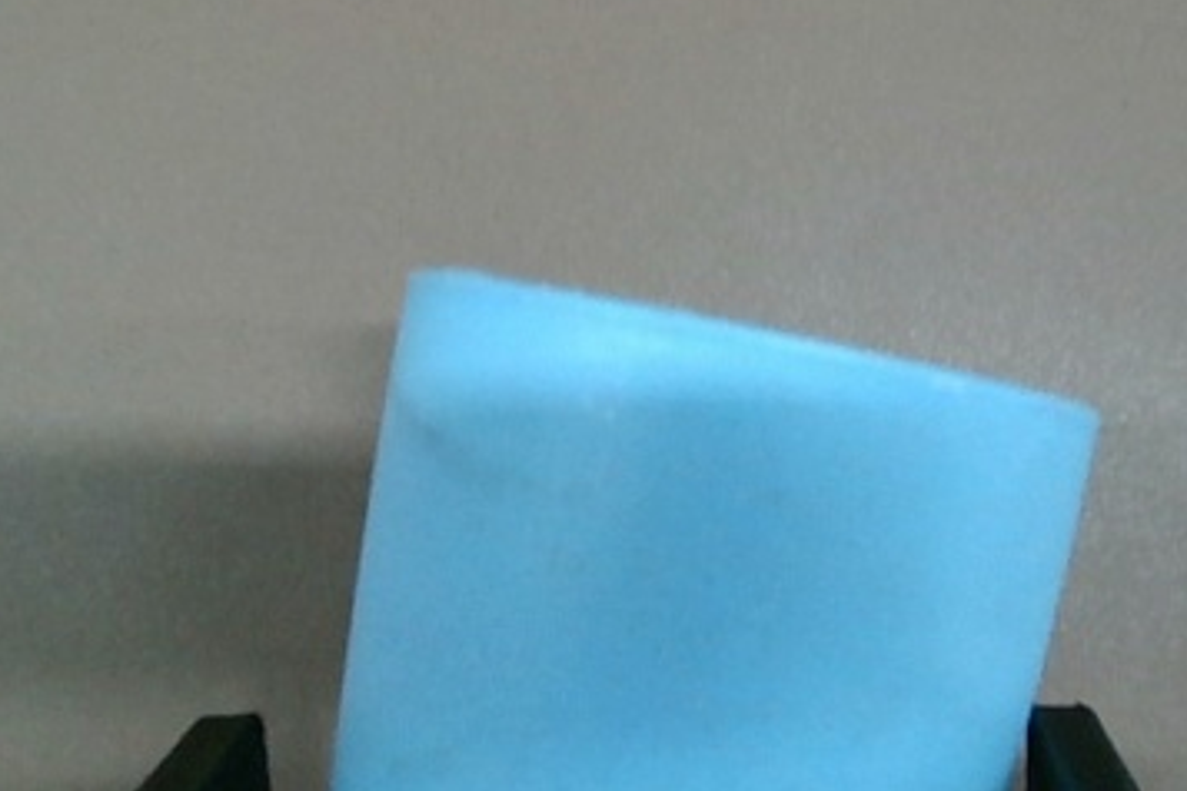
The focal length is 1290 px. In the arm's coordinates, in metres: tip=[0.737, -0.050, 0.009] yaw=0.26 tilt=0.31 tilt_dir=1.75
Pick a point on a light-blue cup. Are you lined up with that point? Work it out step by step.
Light-blue cup: at (709, 583)
Spot straight below the gripper: (651, 739)
Gap right in the picture ≈ 0.007 m
Gap up in the picture ≈ 0.022 m
Picture right, in the arm's axes = (cos(yaw), sin(yaw)) = (cos(0.26), sin(0.26)) = (0.966, 0.257)
Picture up, in the arm's axes = (-sin(yaw), cos(yaw)) = (-0.257, 0.966)
Move = gap right × picture right + gap up × picture up = 0.007 × (0.966, 0.257) + 0.022 × (-0.257, 0.966) = (0.001, 0.023) m
Target = tip + move = (0.737, -0.050) + (0.001, 0.023) = (0.738, -0.027) m
Distance to move = √(0.001² + 0.023²) = 0.023 m
Lined up (within 0.02 m)? 0.023 ≥ 0.02, so no
